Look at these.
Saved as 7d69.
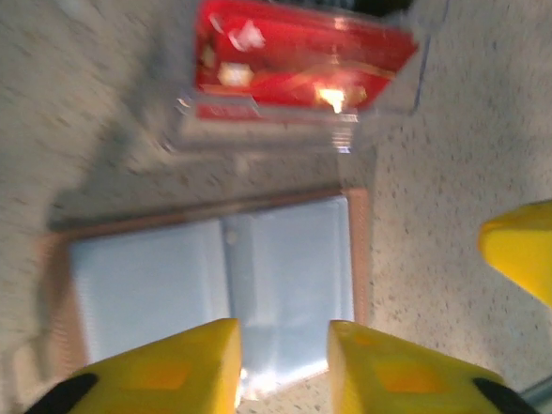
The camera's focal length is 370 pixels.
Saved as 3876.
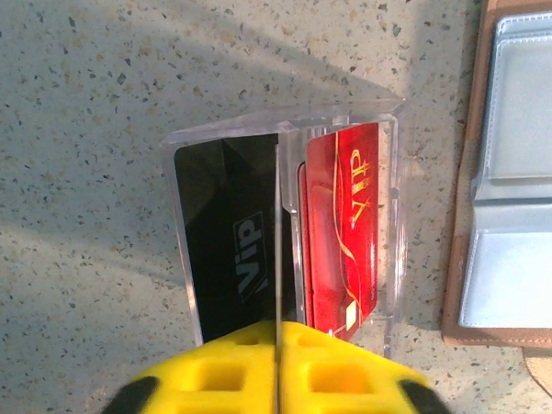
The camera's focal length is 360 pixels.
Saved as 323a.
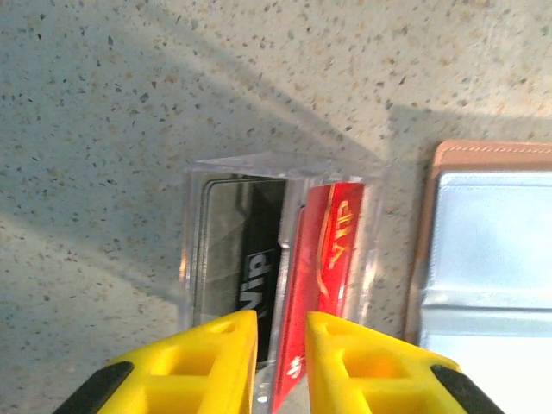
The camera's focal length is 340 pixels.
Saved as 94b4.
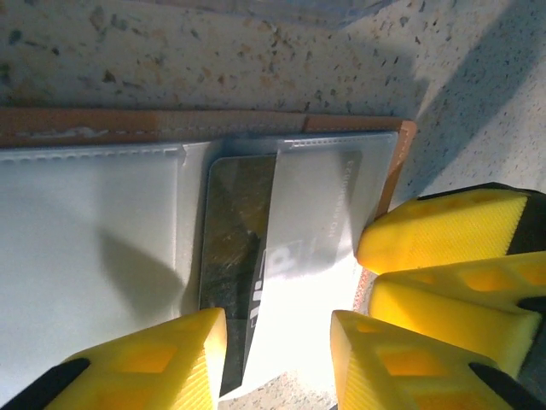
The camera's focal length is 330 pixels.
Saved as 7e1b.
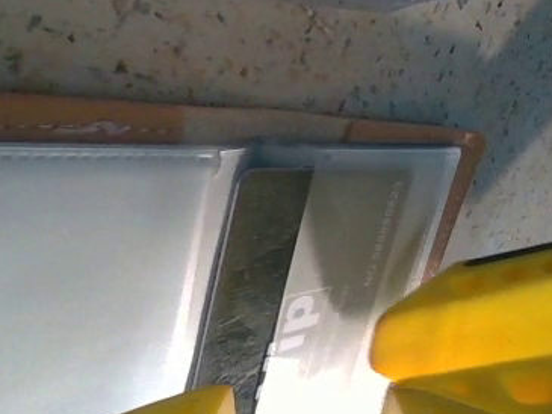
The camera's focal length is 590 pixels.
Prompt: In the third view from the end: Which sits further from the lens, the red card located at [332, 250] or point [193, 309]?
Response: The red card located at [332, 250]

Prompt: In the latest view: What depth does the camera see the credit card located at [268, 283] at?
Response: 5.1 inches

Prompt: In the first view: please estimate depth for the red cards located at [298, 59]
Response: 5.5 inches

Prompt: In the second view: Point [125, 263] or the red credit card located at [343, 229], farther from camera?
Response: Point [125, 263]

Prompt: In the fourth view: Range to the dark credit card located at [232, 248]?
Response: 3.7 inches

